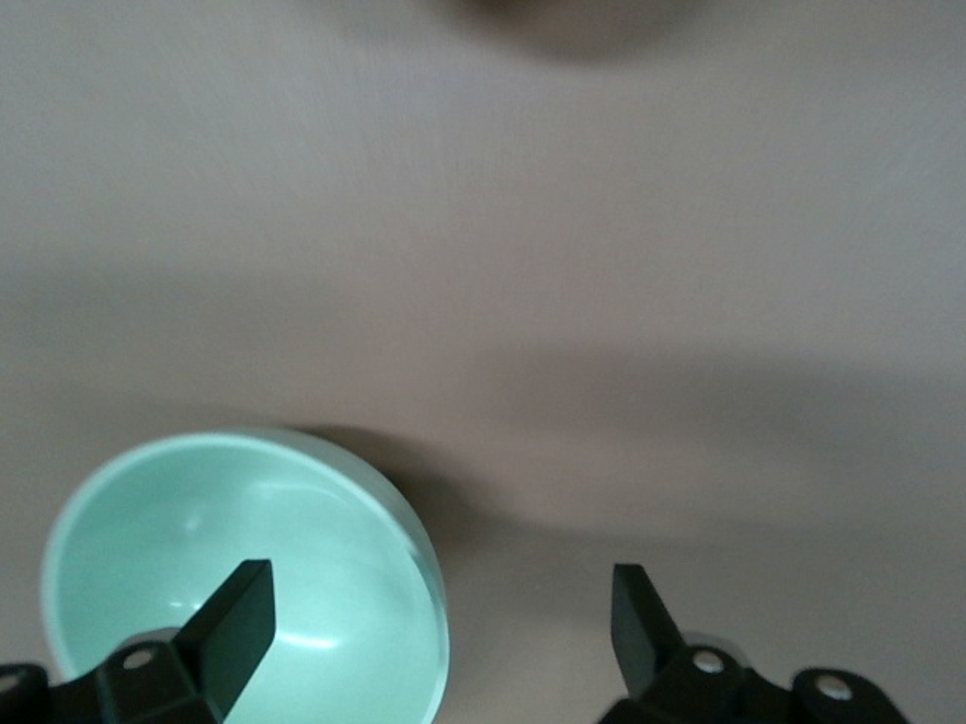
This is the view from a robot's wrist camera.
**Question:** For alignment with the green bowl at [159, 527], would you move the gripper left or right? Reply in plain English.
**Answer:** My answer: left.

